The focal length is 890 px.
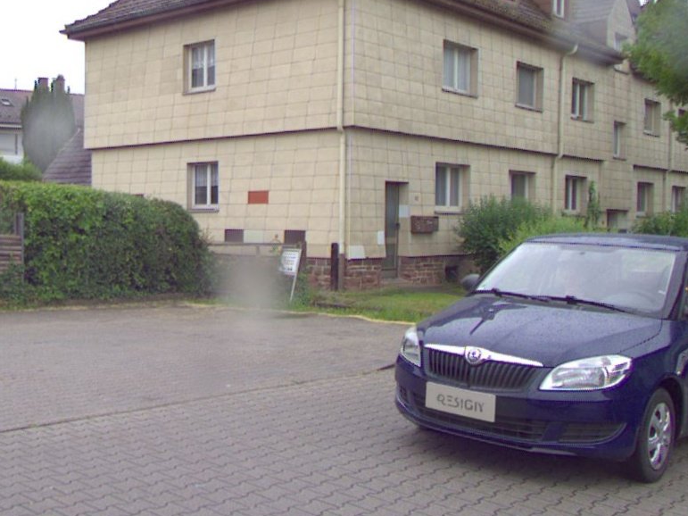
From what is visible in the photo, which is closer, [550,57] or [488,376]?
[488,376]

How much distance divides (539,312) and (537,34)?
19506 millimetres

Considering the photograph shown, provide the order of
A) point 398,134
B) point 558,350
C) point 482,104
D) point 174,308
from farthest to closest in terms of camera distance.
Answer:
point 482,104 → point 398,134 → point 174,308 → point 558,350

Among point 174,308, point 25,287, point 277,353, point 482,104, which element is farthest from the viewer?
point 482,104

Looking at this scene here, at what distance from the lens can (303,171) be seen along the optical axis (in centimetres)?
1860

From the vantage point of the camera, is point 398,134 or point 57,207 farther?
point 398,134

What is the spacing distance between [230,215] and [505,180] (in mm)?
7415

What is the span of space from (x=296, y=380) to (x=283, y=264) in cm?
918

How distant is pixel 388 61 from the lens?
18655 mm

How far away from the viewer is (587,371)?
5700mm

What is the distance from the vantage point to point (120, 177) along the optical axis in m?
21.8

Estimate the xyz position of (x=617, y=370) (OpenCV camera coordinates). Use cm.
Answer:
(153, 62, 565)

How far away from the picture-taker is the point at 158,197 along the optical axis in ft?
58.5

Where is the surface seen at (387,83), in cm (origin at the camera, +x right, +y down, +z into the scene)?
(82, -341, 1866)

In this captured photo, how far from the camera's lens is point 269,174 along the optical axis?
19.1 m

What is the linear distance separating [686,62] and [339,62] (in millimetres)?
5874

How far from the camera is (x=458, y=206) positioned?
72.2 feet

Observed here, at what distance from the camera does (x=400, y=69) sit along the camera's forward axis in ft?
62.2

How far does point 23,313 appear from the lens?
44.1 feet

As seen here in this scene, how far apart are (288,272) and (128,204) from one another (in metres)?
3.34

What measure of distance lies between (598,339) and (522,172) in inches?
793

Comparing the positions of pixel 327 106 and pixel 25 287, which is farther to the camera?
pixel 327 106

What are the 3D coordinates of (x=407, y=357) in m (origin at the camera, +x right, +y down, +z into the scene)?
(0.40, 0.65, 6.26)
